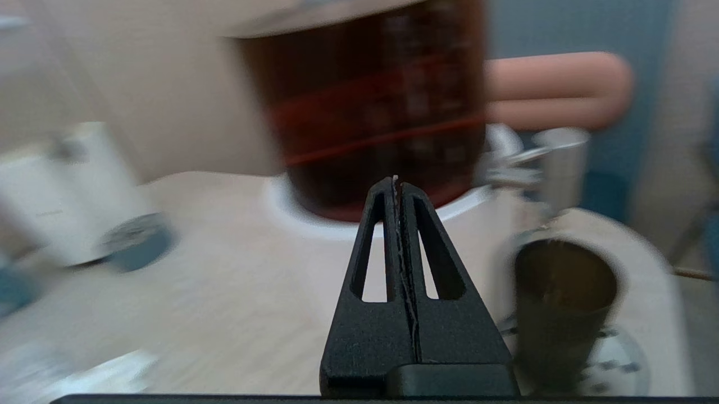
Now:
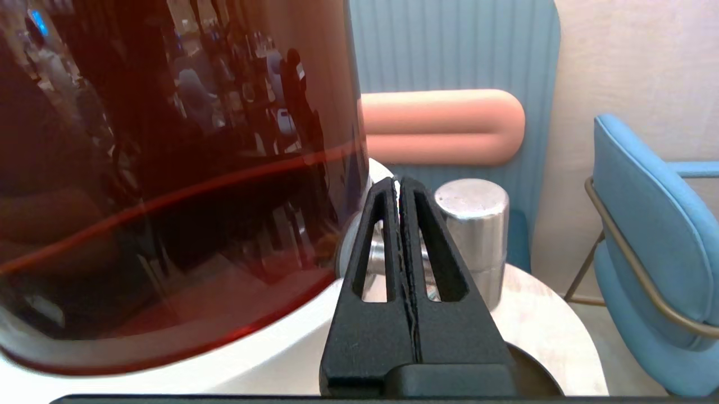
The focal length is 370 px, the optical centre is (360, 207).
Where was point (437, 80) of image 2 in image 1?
[536, 45]
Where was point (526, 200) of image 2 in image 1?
[625, 165]
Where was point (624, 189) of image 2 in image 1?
out of view
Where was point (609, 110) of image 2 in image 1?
out of view
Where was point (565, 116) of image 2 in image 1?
[679, 77]
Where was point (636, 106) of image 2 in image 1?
out of view
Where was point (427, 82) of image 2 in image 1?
[525, 47]
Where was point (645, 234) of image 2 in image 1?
out of view
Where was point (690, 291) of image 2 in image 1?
out of view
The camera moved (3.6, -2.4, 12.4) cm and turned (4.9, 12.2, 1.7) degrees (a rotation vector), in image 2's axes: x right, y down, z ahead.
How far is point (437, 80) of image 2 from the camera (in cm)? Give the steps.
In image 1: (536, 45)
Lens distortion: small
With the camera's turn undone = (536, 45) rotated by (-4.9, -12.2, -1.7) degrees = (439, 88)
Shift in y = 88 - 80 = 8 px, too small to triangulate
Depth ~ 98.6 cm
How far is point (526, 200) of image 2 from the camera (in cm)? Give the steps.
In image 1: (625, 165)
Lens distortion: small
With the camera's turn undone = (625, 165) rotated by (-4.9, -12.2, -1.7) degrees = (518, 194)
Shift in x = 518 - 526 = -8 px, too small to triangulate
Depth ~ 108.1 cm
